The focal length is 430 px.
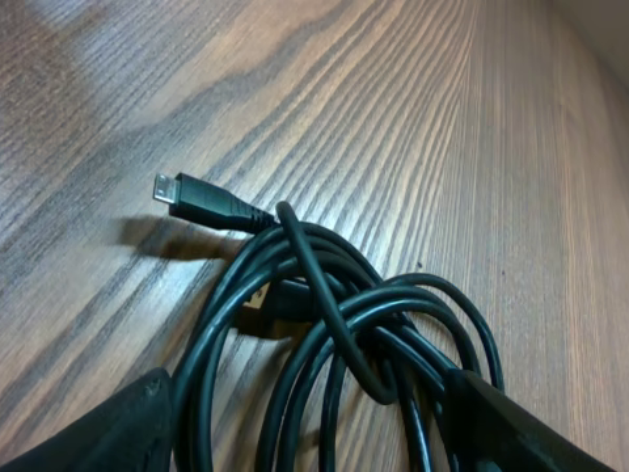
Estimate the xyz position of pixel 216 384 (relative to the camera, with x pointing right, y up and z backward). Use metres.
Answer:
(-0.033, -0.050, -0.142)

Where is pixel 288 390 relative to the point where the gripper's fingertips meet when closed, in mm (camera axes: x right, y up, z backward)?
(-8, -16, -43)

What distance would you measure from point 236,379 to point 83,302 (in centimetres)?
5.6

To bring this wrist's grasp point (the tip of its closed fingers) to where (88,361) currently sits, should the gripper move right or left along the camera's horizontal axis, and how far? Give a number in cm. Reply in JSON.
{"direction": "left", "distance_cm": 6.7}

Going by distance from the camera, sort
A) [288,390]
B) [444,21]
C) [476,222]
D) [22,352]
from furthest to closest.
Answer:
1. [444,21]
2. [476,222]
3. [288,390]
4. [22,352]

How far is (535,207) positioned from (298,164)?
205mm

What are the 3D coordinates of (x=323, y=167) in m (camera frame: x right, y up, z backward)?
(0.004, 0.034, -0.211)

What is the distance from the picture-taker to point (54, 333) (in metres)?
0.124

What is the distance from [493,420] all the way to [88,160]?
0.147 m

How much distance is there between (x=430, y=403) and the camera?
0.183 meters

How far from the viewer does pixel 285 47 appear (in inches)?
9.19

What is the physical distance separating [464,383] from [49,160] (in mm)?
144

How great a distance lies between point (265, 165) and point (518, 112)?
0.280 metres

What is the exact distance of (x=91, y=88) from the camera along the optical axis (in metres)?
0.162

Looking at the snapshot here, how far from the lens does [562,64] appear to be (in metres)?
0.500

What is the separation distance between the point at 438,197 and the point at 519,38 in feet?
1.030

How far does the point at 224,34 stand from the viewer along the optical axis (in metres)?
0.212

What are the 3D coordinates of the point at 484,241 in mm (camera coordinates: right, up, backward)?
(104, -4, -260)

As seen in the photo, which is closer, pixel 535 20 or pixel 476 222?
pixel 476 222

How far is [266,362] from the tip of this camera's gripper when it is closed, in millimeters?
63

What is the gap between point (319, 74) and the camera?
241 millimetres

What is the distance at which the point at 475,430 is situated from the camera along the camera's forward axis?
0.266 feet

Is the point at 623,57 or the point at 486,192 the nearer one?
the point at 486,192

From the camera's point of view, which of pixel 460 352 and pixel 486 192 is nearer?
pixel 460 352

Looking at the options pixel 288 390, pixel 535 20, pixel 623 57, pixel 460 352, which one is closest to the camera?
pixel 288 390

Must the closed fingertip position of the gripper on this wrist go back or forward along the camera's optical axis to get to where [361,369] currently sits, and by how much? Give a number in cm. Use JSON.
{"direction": "forward", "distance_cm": 3.1}

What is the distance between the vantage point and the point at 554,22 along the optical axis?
1.830ft
